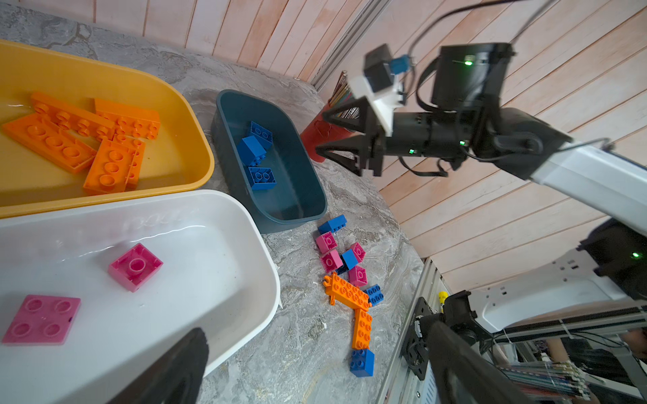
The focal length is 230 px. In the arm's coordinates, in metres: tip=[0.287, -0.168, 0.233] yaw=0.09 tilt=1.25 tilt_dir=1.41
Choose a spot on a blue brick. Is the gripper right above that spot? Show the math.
Blue brick: pixel (362, 358)
Going straight down, the gripper lands at: (179, 383)
Offset right in the image: about 0.258 m
Offset up in the image: about 0.040 m
Image right, in the arm's axes = (cos(yaw), sin(yaw)) = (cos(0.09), sin(0.09)) = (0.996, 0.090)
Image up, in the arm's axes = (-sin(yaw), cos(yaw)) = (-0.090, 0.996)
Move = offset right * image right + offset up * image up = 0.258 * (0.996, 0.090) + 0.040 * (-0.090, 0.996) = (0.253, 0.063) m
Target = tip + move = (0.287, -0.168) + (0.253, 0.063) = (0.540, -0.105) m
Distance to move = sqrt(0.253^2 + 0.063^2) = 0.261 m
Lined up (within 0.02 m)? 0.261 >= 0.02, so no
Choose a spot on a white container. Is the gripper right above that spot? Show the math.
White container: pixel (214, 288)
Going straight down, the gripper lands at: (179, 383)
Offset right in the image: about 0.008 m
Offset up in the image: about 0.093 m
Image right, in the arm's axes = (cos(yaw), sin(yaw)) = (cos(0.09), sin(0.09)) = (0.996, 0.090)
Image up, in the arm's axes = (-sin(yaw), cos(yaw)) = (-0.090, 0.996)
Move = offset right * image right + offset up * image up = 0.008 * (0.996, 0.090) + 0.093 * (-0.090, 0.996) = (0.000, 0.093) m
Target = tip + move = (0.287, -0.168) + (0.000, 0.093) = (0.287, -0.075) m
Distance to move = sqrt(0.000^2 + 0.093^2) = 0.093 m
Lined up (within 0.02 m)? 0.093 >= 0.02, so no
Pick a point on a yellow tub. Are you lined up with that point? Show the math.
Yellow tub: pixel (113, 83)
Going straight down, the gripper lands at: (179, 383)
Offset right in the image: about -0.184 m
Offset up in the image: about 0.266 m
Image right, in the arm's axes = (cos(yaw), sin(yaw)) = (cos(0.09), sin(0.09)) = (0.996, 0.090)
Image up, in the arm's axes = (-sin(yaw), cos(yaw)) = (-0.090, 0.996)
Move = offset right * image right + offset up * image up = -0.184 * (0.996, 0.090) + 0.266 * (-0.090, 0.996) = (-0.207, 0.248) m
Target = tip + move = (0.287, -0.168) + (-0.207, 0.248) = (0.080, 0.080) m
Distance to move = sqrt((-0.207)^2 + 0.248^2) = 0.323 m
Lined up (within 0.02 m)? 0.323 >= 0.02, so no
